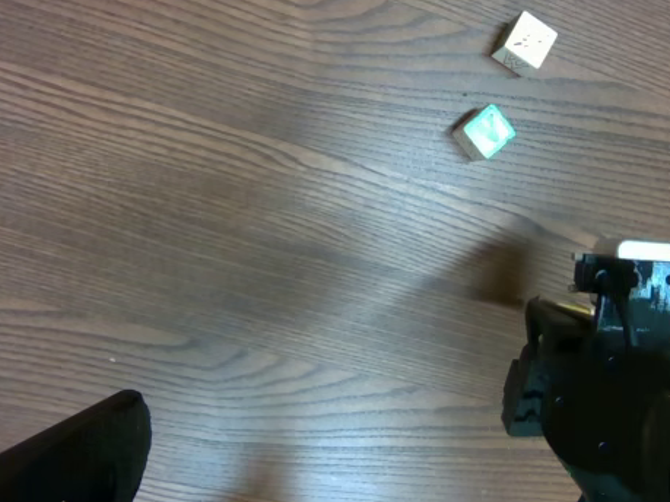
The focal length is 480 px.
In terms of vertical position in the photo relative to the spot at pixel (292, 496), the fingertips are further up.
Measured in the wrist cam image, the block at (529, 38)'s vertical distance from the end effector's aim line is 59 mm up.
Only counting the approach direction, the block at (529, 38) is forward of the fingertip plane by 298 mm.
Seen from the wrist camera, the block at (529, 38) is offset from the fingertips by 99 mm right.
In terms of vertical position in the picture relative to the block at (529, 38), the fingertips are further down.
